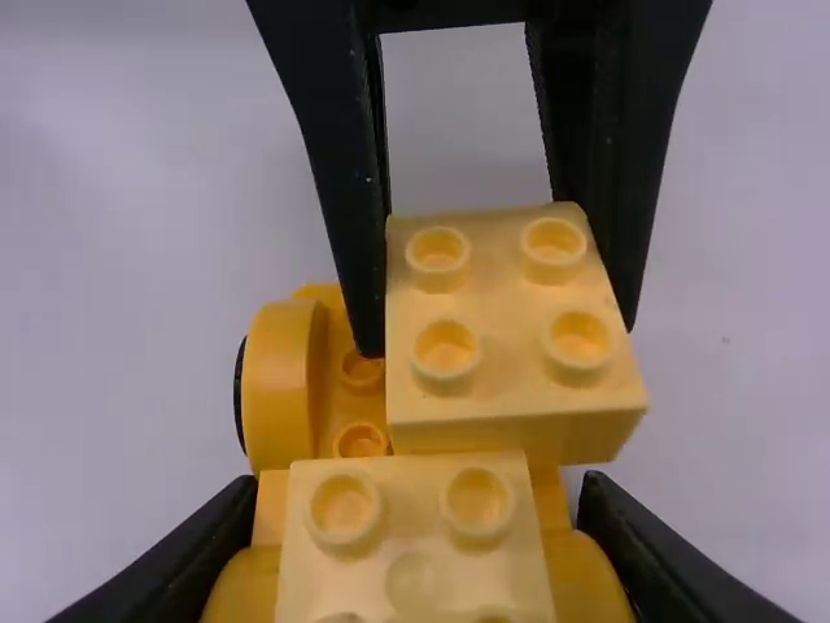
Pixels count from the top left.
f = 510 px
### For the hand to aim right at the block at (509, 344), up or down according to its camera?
up

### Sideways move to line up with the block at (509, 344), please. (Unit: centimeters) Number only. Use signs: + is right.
1.2

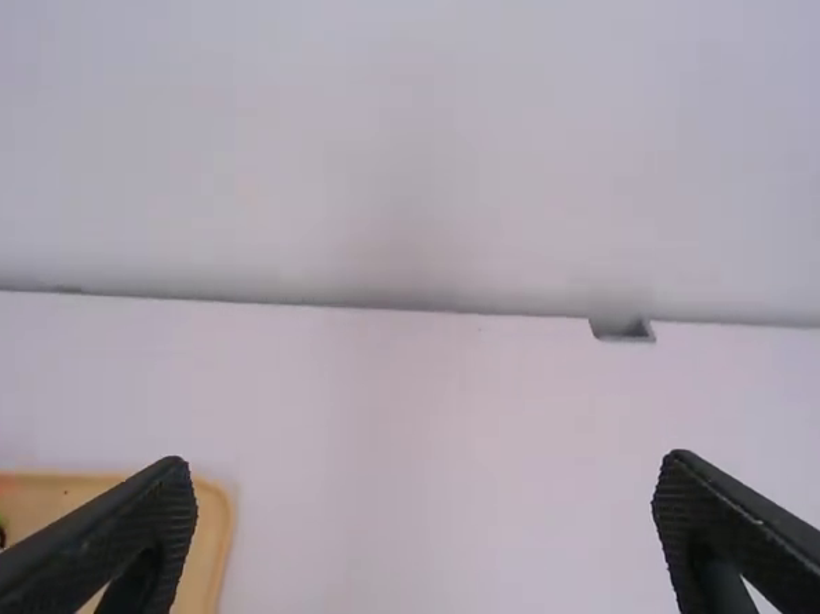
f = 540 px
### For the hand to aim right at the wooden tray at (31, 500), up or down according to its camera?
down

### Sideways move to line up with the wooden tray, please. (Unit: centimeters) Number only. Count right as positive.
-27.9

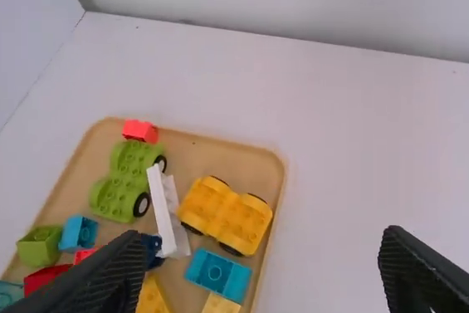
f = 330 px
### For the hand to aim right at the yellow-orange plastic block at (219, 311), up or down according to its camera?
down

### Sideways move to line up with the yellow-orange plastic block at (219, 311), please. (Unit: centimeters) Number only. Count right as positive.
-3.9

